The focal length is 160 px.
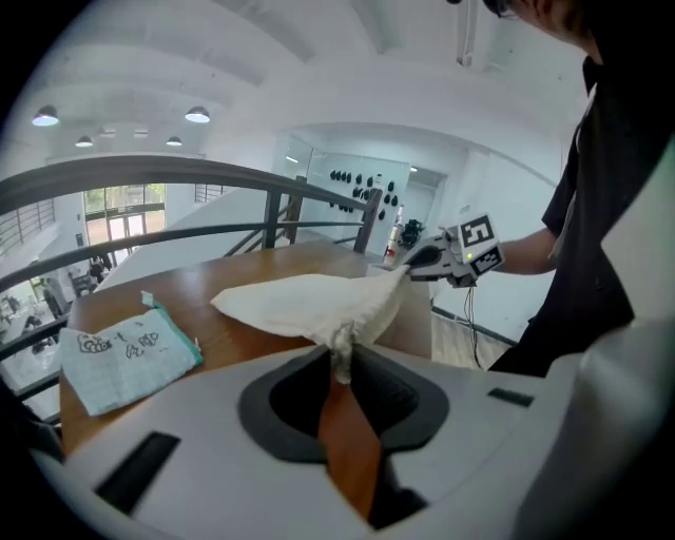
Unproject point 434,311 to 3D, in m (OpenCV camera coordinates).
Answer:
(1.389, 0.644, 2.037)

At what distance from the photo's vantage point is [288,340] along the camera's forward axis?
0.790 feet

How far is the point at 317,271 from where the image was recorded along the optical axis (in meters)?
0.509

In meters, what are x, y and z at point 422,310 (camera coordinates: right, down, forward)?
(0.250, 0.128, 0.426)

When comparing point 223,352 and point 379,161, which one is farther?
point 379,161

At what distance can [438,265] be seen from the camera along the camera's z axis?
0.268 metres

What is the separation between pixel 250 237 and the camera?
2144mm

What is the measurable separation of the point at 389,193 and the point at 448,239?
3.888 metres

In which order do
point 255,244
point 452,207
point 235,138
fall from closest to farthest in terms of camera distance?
1. point 255,244
2. point 452,207
3. point 235,138

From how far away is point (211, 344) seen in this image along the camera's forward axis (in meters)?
0.186

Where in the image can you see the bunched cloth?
(307,300)

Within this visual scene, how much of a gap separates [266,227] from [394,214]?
356.9cm

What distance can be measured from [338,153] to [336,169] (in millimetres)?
438

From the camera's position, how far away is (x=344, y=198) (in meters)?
1.229

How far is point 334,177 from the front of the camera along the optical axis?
404.5cm

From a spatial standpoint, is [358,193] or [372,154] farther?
[358,193]

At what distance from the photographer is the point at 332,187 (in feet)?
13.561

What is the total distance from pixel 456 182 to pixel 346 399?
3.817 m
